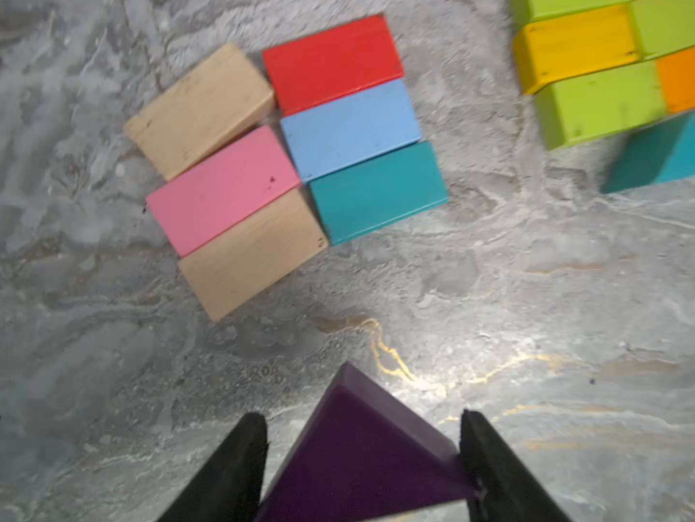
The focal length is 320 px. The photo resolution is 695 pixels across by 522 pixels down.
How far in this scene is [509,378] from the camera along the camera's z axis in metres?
0.167

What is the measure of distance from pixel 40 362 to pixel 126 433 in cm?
4.8

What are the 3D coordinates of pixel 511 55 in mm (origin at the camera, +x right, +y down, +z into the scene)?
(88, -104, 166)

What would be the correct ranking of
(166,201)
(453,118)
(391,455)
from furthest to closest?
(453,118) → (166,201) → (391,455)

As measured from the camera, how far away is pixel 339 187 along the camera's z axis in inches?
5.82

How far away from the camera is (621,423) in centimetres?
17.2

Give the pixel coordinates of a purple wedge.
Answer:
(359, 461)

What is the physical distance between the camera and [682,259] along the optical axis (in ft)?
0.568

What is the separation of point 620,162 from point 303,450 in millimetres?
205

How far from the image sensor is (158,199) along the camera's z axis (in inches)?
5.58

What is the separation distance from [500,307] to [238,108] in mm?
157

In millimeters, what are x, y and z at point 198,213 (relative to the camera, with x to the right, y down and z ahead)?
(-64, -20, 143)

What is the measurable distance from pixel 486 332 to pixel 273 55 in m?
0.163

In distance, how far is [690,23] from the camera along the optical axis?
0.511ft

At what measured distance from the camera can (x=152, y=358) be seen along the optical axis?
156 mm

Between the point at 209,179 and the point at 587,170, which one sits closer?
the point at 209,179

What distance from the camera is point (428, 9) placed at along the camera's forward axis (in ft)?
0.535

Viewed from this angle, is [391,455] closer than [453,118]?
Yes
